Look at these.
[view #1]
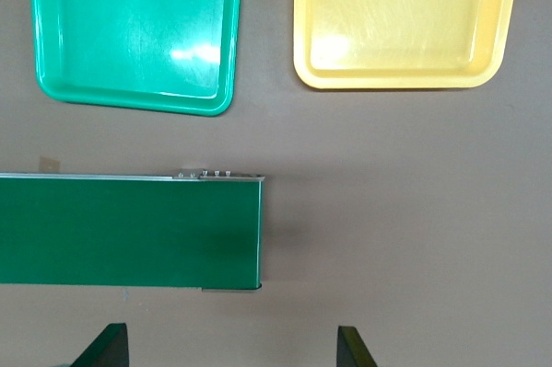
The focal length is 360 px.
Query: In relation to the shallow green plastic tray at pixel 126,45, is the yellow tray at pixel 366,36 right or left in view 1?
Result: right
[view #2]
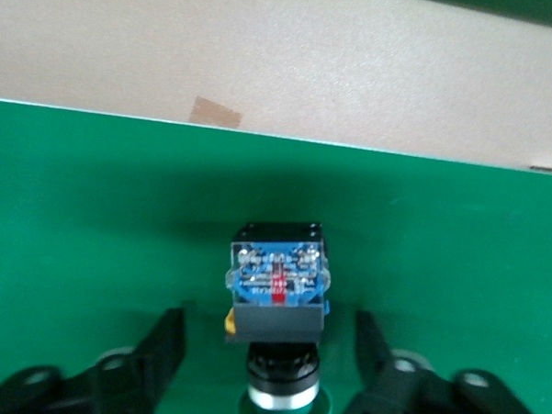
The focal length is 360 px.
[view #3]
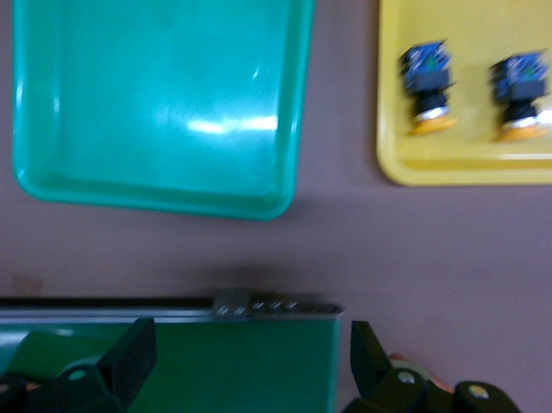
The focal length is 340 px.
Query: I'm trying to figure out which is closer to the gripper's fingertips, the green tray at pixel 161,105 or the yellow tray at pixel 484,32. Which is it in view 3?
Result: green tray
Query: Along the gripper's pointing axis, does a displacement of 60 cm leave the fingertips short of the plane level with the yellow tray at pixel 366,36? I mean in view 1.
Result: No
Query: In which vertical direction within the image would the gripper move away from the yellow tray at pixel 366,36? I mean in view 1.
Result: down
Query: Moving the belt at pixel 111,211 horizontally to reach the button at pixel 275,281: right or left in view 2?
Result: right
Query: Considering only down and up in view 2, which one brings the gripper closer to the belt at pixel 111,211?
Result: up
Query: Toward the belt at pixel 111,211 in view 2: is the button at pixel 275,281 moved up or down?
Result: up
